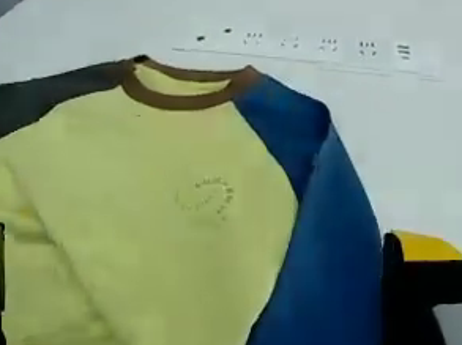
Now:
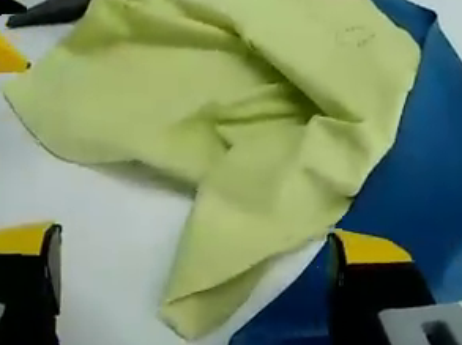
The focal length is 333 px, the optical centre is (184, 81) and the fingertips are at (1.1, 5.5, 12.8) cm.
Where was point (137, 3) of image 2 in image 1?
out of view
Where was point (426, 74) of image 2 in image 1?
[299, 247]
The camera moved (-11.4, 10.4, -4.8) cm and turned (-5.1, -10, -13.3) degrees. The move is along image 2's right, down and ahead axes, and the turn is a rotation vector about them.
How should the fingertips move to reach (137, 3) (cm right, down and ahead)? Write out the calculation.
Match in image 1: out of view, so can't triangulate
Depth by eye: about 28.4 cm
Right of the camera = (x - centre x) * depth / focal length = (137 - 184) * 28.4 / 333 = -4.0 cm
Down from the camera = (y - centre y) * depth / focal length = (3 - 81) * 28.4 / 333 = -6.7 cm
Offset = (right, down, depth) - fingertips = (-4.0, -6.7, 28.4) - (1.1, 5.5, 12.8) = (-5.1, -12.2, 15.6) cm
Is that point where the fingertips would close? no
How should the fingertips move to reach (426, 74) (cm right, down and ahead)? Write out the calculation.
Match in image 1: (299, 247)
Lens distortion: too large to triangulate
Depth by eye: about 20.6 cm
Right of the camera: about 18.6 cm
Down from the camera: about -0.5 cm
Offset = (right, down, depth) - fingertips = (18.6, -0.5, 20.6) - (1.1, 5.5, 12.8) = (17.5, -6.0, 7.8) cm
Is that point where the fingertips would close? no
